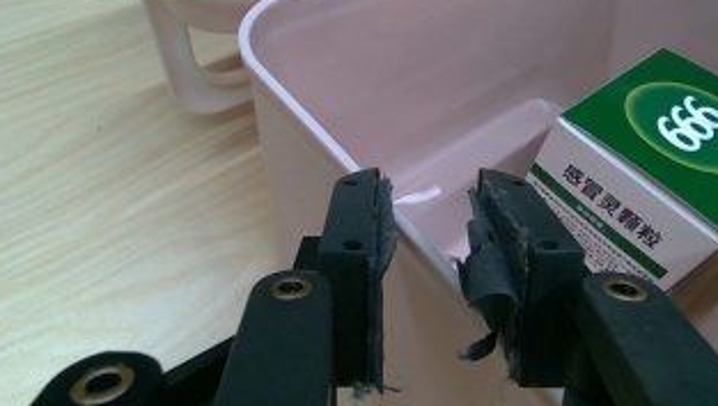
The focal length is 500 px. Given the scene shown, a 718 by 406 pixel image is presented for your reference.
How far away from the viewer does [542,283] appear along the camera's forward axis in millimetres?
74

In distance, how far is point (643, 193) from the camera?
183 mm

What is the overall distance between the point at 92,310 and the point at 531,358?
20.3 cm

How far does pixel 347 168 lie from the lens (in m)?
0.097

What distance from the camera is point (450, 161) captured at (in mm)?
275

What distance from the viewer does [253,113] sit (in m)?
0.294

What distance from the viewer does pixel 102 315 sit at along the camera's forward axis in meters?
0.220

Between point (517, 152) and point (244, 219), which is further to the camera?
point (517, 152)

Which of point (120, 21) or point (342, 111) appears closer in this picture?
point (342, 111)

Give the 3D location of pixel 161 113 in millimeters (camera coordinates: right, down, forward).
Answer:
(-113, -52, 290)

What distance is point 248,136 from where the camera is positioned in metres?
0.284

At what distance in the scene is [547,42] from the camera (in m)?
0.263

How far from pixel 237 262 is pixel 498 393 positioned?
0.548ft

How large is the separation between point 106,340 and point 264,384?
18.9 cm

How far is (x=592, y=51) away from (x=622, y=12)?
27 mm

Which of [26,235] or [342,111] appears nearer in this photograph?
[342,111]

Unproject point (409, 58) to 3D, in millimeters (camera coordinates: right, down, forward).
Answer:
(21, -60, 203)

